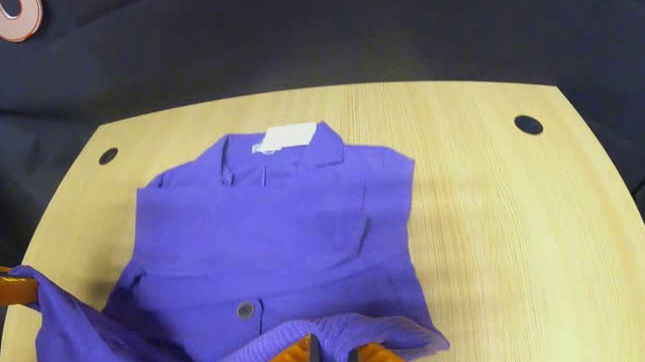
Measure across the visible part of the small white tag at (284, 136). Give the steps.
True span: about 9.4 cm
Edges: (260, 142), (315, 130)
Apparent span = sqrt((315 - 260)^2 + (142 - 130)^2) = 56 px
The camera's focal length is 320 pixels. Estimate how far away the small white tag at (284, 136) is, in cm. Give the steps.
Distance = focal length * true span / apparent span = 320 * 9.4 / 56 = 53.7 cm
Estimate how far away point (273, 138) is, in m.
0.525
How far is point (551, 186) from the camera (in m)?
0.389
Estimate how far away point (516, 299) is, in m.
0.291
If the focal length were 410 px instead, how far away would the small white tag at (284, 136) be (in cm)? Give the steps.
Distance = focal length * true span / apparent span = 410 * 9.4 / 56 = 68.8 cm
